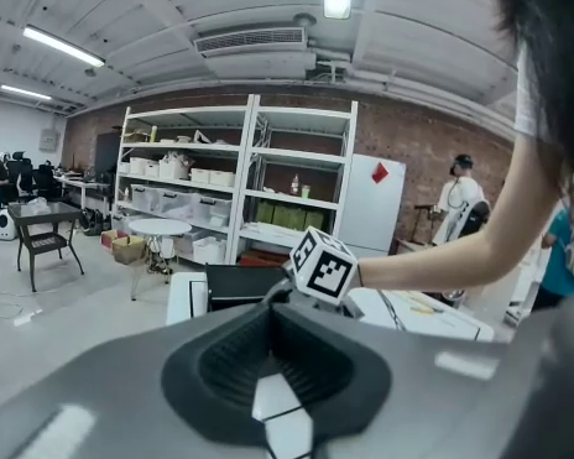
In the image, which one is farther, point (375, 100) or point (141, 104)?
point (141, 104)

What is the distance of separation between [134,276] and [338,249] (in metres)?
2.213

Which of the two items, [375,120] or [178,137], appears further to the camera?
[375,120]

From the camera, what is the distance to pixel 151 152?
2386mm

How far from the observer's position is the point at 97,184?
2484 mm

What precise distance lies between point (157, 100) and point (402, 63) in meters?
3.872

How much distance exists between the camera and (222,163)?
239.4 cm

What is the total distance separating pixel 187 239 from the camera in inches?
75.57

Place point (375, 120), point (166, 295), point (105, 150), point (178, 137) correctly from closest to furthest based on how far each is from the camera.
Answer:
1. point (166, 295)
2. point (178, 137)
3. point (375, 120)
4. point (105, 150)

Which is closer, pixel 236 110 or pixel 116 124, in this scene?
pixel 236 110

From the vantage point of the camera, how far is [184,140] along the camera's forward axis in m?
1.869

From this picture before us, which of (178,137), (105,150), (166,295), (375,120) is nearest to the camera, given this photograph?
(166,295)

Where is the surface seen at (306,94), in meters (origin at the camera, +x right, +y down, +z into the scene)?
(0.295, -1.785, 2.132)

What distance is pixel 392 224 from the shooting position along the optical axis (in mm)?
1710

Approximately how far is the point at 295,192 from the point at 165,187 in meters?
1.813

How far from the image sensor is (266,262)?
6.904ft

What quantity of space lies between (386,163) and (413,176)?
2.933 ft

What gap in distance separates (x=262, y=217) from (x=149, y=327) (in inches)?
59.80

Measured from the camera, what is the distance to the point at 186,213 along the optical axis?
189.1 cm

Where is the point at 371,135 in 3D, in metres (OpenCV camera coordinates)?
(1.109, -1.176, 2.140)

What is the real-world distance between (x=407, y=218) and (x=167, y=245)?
289.3 cm

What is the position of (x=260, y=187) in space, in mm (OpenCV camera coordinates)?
(-340, -545, 2353)

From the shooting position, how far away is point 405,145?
82.80 inches
